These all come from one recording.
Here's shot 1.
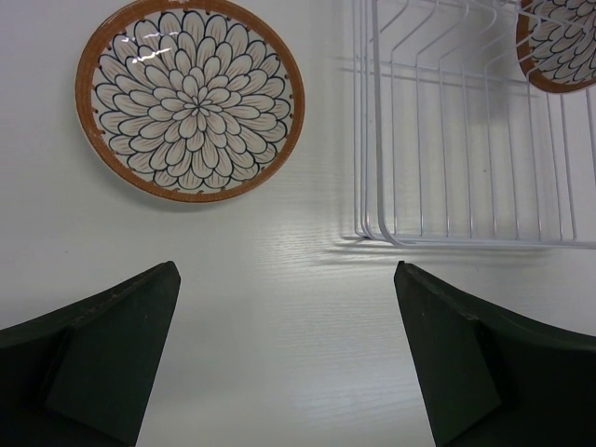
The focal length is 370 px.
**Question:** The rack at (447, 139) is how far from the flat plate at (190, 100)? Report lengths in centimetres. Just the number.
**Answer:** 28.8

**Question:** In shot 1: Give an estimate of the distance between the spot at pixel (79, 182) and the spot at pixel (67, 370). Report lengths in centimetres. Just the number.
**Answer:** 29.7

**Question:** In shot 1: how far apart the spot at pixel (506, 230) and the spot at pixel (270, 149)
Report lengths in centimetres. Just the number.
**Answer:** 28.9

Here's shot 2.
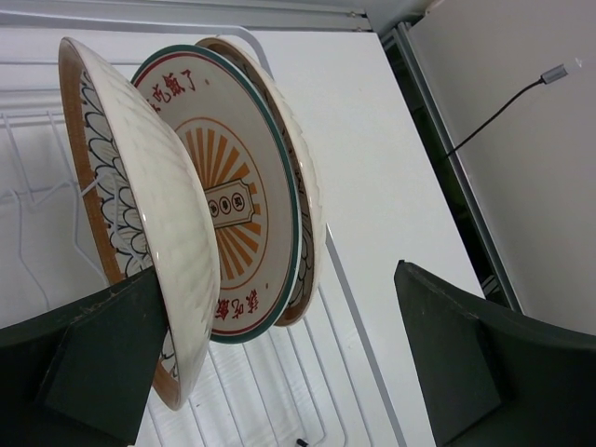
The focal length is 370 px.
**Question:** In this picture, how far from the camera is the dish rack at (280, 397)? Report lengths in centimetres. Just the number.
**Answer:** 36.8

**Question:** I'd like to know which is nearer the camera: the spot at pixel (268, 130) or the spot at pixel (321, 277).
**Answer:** spot at pixel (268, 130)

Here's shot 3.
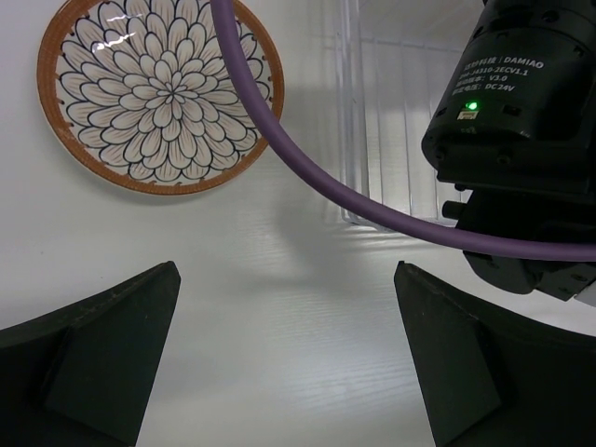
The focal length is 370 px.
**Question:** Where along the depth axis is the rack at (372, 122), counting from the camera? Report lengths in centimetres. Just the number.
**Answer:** 39.1

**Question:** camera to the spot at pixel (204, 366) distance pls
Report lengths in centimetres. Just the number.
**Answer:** 32.3

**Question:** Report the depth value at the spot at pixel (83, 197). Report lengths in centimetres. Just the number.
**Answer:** 31.5

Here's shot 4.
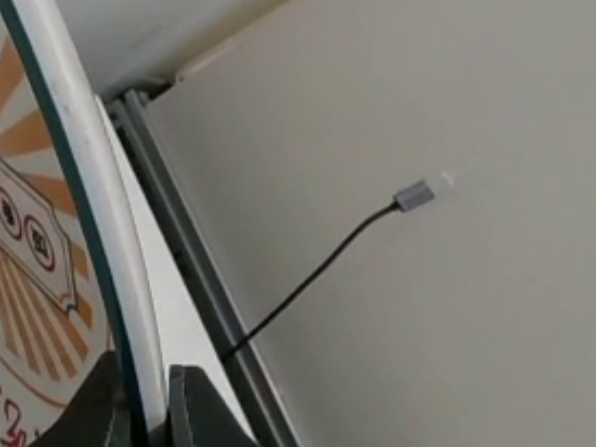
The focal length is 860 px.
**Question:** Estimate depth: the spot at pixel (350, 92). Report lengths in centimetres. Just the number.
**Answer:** 87.3

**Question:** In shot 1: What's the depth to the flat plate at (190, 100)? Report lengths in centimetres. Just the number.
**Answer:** 35.5

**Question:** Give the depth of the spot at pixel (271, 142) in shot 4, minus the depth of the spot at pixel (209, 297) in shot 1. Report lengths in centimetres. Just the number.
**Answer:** 56.5

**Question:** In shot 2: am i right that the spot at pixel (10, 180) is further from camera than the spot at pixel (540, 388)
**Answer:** Yep.

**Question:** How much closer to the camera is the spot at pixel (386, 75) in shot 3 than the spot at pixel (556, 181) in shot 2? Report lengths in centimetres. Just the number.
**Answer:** 26.9

